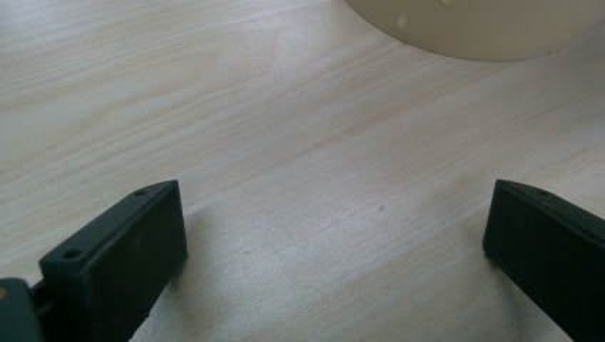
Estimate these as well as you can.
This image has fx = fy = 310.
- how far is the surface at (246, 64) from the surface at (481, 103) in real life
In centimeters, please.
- Estimated: 11.5 cm.
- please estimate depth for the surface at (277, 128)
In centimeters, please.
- The surface at (277, 128) sits about 13.8 cm away.
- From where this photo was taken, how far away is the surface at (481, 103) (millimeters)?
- Looks like 145 mm.
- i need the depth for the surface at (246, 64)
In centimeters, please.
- I'd say 15.3 cm.
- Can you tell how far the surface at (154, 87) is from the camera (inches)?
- I'd say 5.8 in.
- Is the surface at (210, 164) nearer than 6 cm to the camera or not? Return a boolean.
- false
